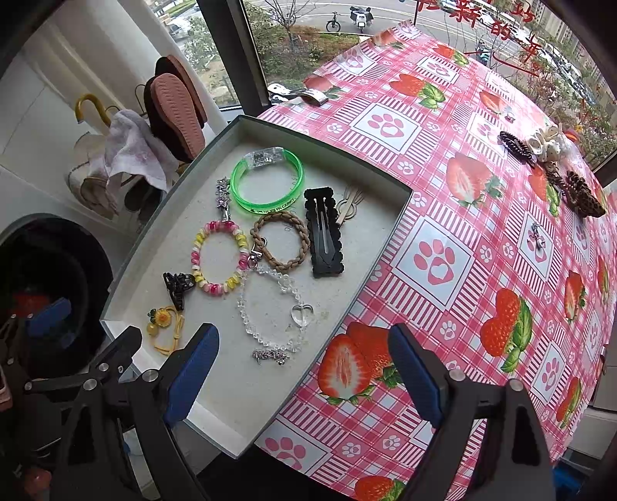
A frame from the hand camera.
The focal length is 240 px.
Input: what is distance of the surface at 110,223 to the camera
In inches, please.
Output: About 25.5 inches from the camera.
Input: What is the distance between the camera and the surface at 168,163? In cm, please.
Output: Depth: 43.7 centimeters.
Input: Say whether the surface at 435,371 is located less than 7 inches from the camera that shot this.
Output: yes
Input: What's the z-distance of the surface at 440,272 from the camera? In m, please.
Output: 0.205 meters or so.
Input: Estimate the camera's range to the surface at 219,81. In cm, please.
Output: The surface at 219,81 sits about 162.1 centimeters away.
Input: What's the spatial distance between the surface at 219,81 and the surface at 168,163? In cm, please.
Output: ~194.3 centimeters
